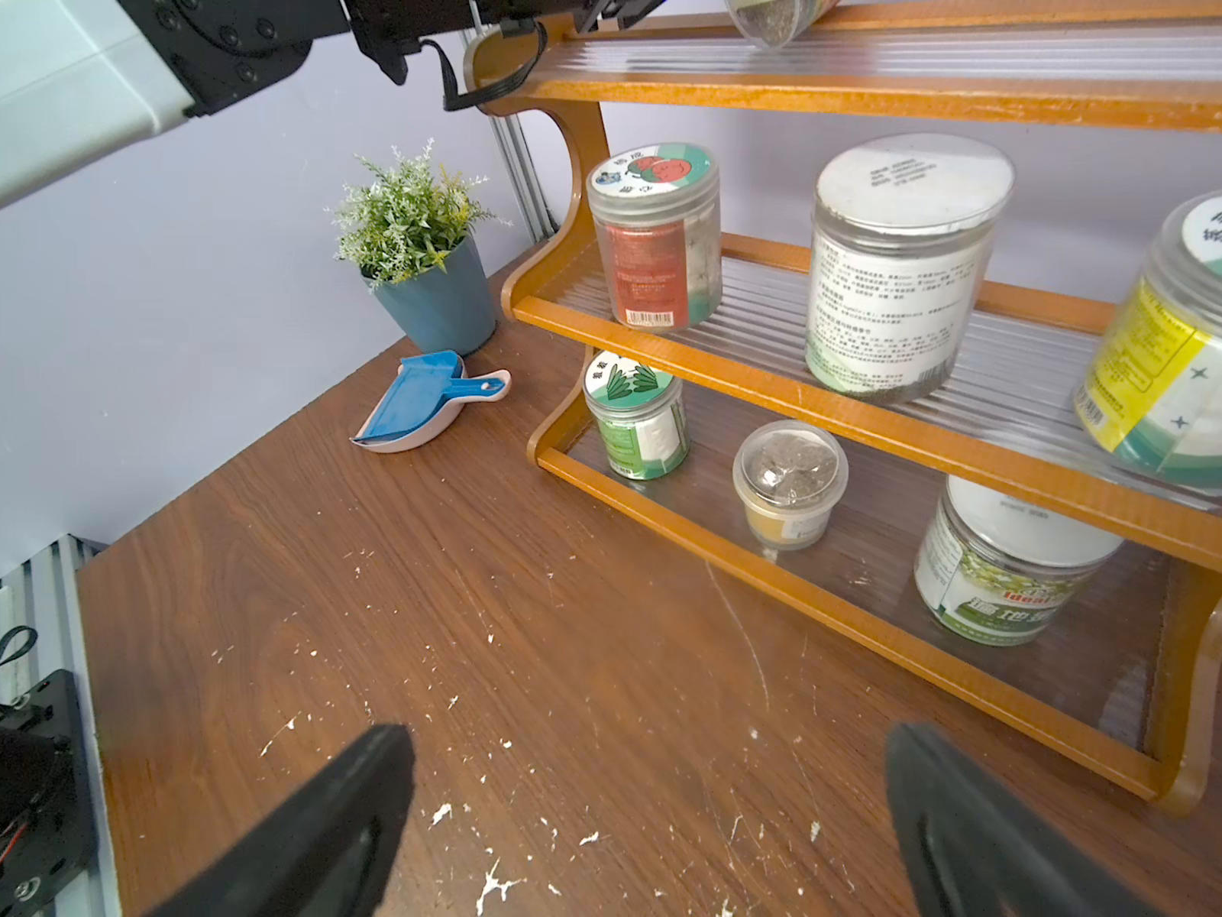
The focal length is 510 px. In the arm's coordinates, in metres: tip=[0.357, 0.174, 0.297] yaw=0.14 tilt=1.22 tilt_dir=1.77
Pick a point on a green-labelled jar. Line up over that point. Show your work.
Green-labelled jar: pixel (1013, 564)
Spot straight below the gripper: (703, 906)
Gap right in the image ≈ 0.181 m
Gap up in the image ≈ 0.121 m
Image right, in the arm's axes = (cos(yaw), sin(yaw)) = (cos(0.14), sin(0.14)) = (0.990, 0.140)
Image up, in the arm's axes = (-sin(yaw), cos(yaw)) = (-0.140, 0.990)
Move = gap right · image right + gap up · image up = 0.181 · (0.990, 0.140) + 0.121 · (-0.140, 0.990) = (0.162, 0.145) m
Goal = tip + move = (0.357, 0.174) + (0.162, 0.145) = (0.519, 0.319) m
Length of the move = √(0.162² + 0.145²) = 0.217 m
Lined up before moving (within 0.02 m)? 0.217 ≥ 0.02, so no
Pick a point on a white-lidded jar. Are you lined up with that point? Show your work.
White-lidded jar: pixel (894, 262)
Spot straight below the gripper: (703, 906)
Gap right in the image ≈ 0.119 m
Gap up in the image ≈ 0.191 m
Image right, in the arm's axes = (cos(yaw), sin(yaw)) = (cos(0.14), sin(0.14)) = (0.990, 0.140)
Image up, in the arm's axes = (-sin(yaw), cos(yaw)) = (-0.140, 0.990)
Move = gap right · image right + gap up · image up = 0.119 · (0.990, 0.140) + 0.191 · (-0.140, 0.990) = (0.091, 0.206) m
Goal = tip + move = (0.357, 0.174) + (0.091, 0.206) = (0.448, 0.380) m
Length of the move = √(0.091² + 0.206²) = 0.225 m
Lined up (within 0.02 m)? 0.225 ≥ 0.02, so no
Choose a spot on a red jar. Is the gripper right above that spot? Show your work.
Red jar: pixel (651, 238)
Spot straight below the gripper: (703, 906)
Gap right in the image ≈ 0.011 m, after correcting for the viewing angle (in raw pixels, the point is left of the landing spot)
Gap up in the image ≈ 0.280 m
Image right, in the arm's axes = (cos(yaw), sin(yaw)) = (cos(0.14), sin(0.14)) = (0.990, 0.140)
Image up, in the arm's axes = (-sin(yaw), cos(yaw)) = (-0.140, 0.990)
Move = gap right · image right + gap up · image up = 0.011 · (0.990, 0.140) + 0.280 · (-0.140, 0.990) = (-0.028, 0.279) m
Goal = tip + move = (0.357, 0.174) + (-0.028, 0.279) = (0.329, 0.453) m
Length of the move = √((-0.028)² + 0.279²) = 0.280 m
Lined up (within 0.02 m)? 0.280 ≥ 0.02, so no
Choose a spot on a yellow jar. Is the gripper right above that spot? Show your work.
Yellow jar: pixel (1219, 341)
Spot straight below the gripper: (703, 906)
Gap right in the image ≈ 0.209 m
Gap up in the image ≈ 0.126 m
Image right, in the arm's axes = (cos(yaw), sin(yaw)) = (cos(0.14), sin(0.14)) = (0.990, 0.140)
Image up, in the arm's axes = (-sin(yaw), cos(yaw)) = (-0.140, 0.990)
Move = gap right · image right + gap up · image up = 0.209 · (0.990, 0.140) + 0.126 · (-0.140, 0.990) = (0.189, 0.154) m
Goal = tip + move = (0.357, 0.174) + (0.189, 0.154) = (0.546, 0.328) m
Length of the move = √(0.189² + 0.154²) = 0.244 m
Lined up (within 0.02 m)? 0.244 ≥ 0.02, so no
